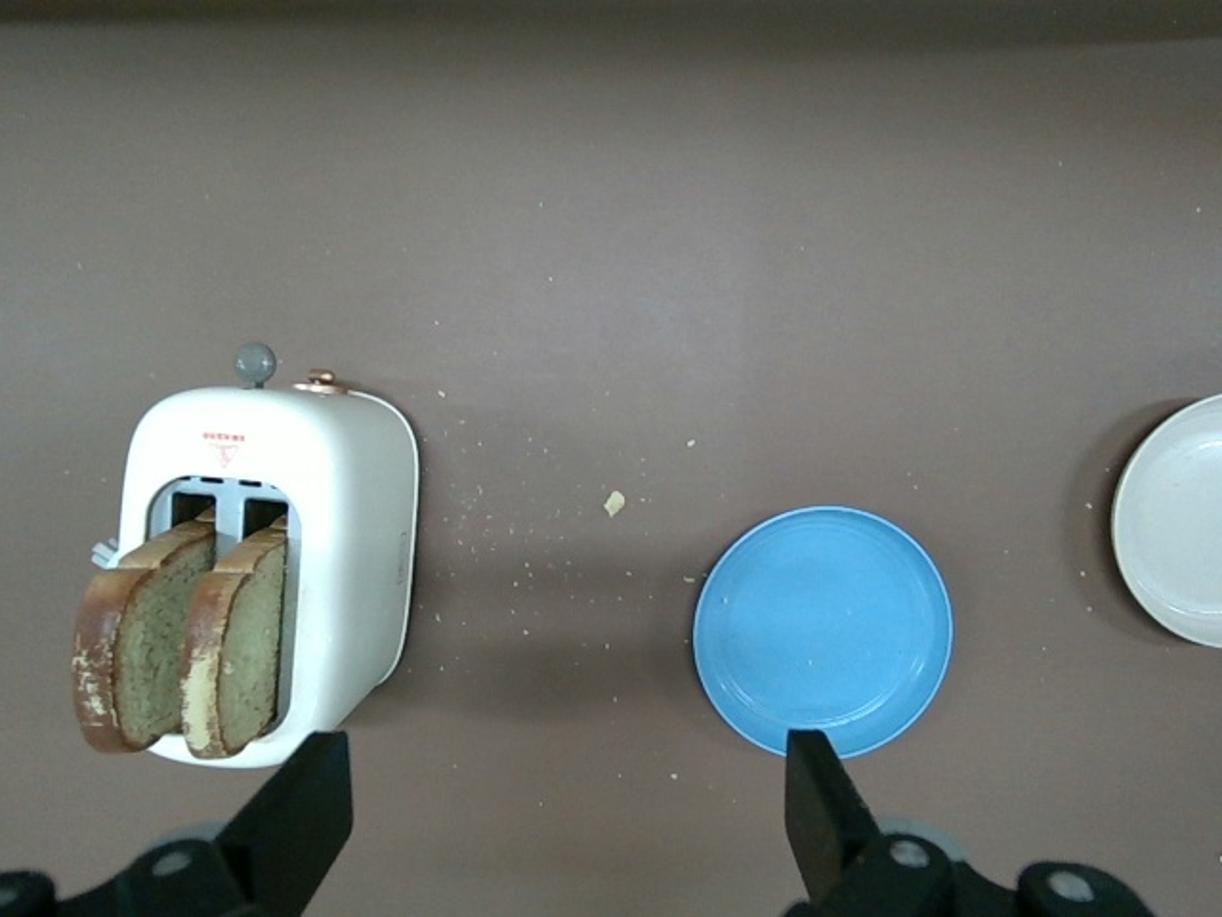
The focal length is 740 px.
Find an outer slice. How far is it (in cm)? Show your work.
Position in the image: (231, 654)
Edge pixels: (225, 755), (239, 543)
Size in pixels = √((239 - 225)² + (755 - 543)²) = 212 px
True size ≈ 10.7 cm
Depth = focal length × true size / size in pixels = 740 × 10.7 / 212 = 37.3 cm
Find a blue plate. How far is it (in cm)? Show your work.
Position in the image: (825, 629)
Edge pixels: (696, 626), (951, 634)
Size in pixels = √((951 - 696)² + (634 - 626)²) = 255 px
True size ≈ 19.6 cm
Depth = focal length × true size / size in pixels = 740 × 19.6 / 255 = 56.9 cm
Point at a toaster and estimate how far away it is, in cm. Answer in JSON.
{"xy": [316, 453], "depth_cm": 41.8}
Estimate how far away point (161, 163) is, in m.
0.560
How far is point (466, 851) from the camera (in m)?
0.598
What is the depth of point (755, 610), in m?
0.578
